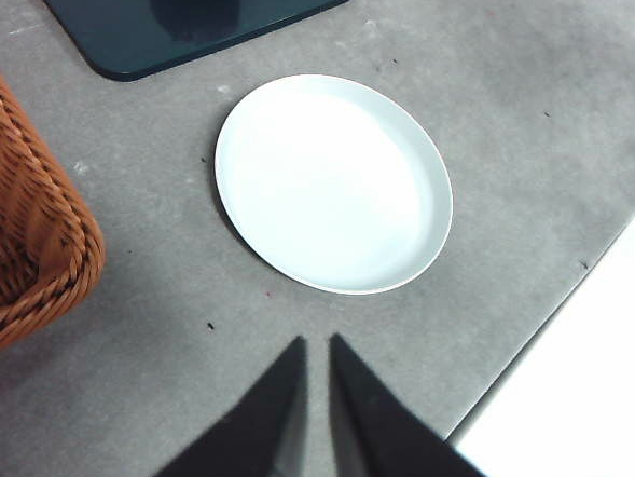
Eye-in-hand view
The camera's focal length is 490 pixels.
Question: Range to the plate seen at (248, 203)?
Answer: about 349 millimetres

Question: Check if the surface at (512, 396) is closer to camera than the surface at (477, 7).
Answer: yes

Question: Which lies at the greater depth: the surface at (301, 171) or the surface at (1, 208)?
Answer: the surface at (301, 171)

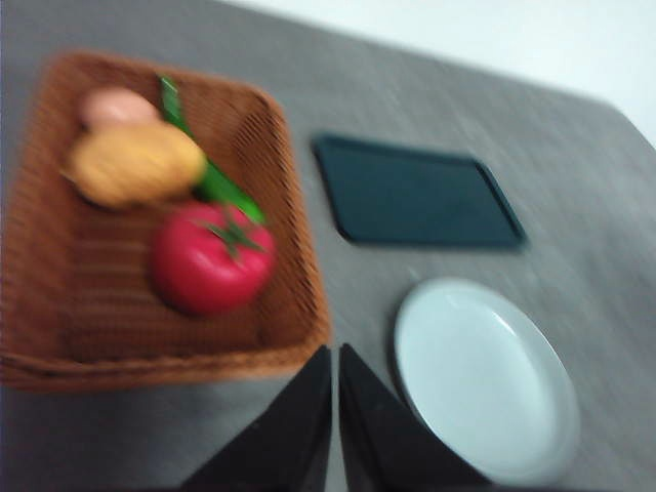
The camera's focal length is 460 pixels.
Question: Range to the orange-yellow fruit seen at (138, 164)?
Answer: about 338 millimetres

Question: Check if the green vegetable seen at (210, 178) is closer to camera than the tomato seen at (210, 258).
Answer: no

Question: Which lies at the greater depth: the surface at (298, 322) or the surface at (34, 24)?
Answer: the surface at (34, 24)

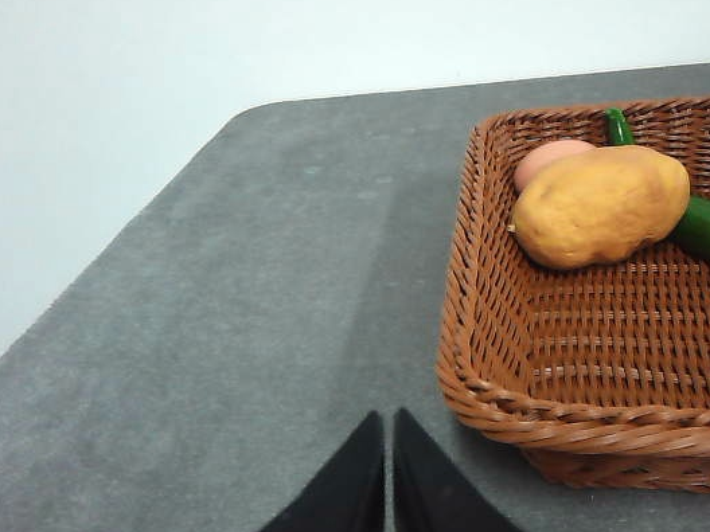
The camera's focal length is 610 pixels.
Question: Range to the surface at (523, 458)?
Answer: about 247 millimetres

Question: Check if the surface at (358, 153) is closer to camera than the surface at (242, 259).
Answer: no

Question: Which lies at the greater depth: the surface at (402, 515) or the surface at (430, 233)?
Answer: the surface at (430, 233)

